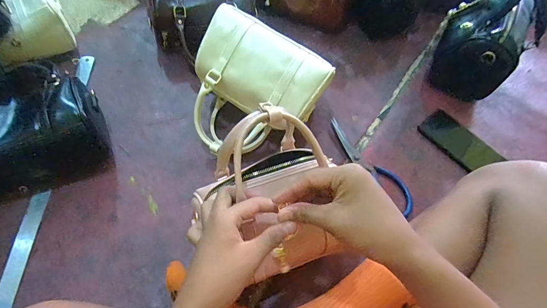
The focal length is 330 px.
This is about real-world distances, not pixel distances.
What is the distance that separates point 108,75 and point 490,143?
821 mm

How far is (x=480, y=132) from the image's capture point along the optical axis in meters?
0.725

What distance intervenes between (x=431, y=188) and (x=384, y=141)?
123 millimetres

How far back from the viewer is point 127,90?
692mm

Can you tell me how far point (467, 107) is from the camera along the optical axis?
28.45 inches

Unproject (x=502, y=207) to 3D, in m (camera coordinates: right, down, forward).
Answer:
(0.290, 0.069, 0.441)

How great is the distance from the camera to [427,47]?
0.841 metres

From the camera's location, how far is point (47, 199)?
548 mm

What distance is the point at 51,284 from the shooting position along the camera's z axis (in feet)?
1.577

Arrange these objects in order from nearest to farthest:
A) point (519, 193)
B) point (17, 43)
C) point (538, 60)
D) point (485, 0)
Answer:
point (519, 193), point (17, 43), point (485, 0), point (538, 60)

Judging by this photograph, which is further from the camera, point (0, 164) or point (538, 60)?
point (538, 60)

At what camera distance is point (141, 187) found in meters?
0.574

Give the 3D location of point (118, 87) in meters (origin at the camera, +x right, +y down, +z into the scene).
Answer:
(-0.333, -0.144, 0.695)

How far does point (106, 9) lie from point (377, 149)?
72.8 cm

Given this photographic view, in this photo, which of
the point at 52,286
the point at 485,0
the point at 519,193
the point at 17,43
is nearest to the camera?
the point at 519,193

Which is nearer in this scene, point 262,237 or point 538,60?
point 262,237

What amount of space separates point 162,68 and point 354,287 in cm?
58.5

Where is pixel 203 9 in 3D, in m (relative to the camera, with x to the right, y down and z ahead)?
(-0.145, -0.298, 0.681)

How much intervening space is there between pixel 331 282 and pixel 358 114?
34.4 cm

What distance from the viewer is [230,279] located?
30.1 centimetres

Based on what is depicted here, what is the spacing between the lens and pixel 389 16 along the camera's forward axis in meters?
0.775

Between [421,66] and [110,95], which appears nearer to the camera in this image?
[110,95]

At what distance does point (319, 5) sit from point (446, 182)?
18.76 inches
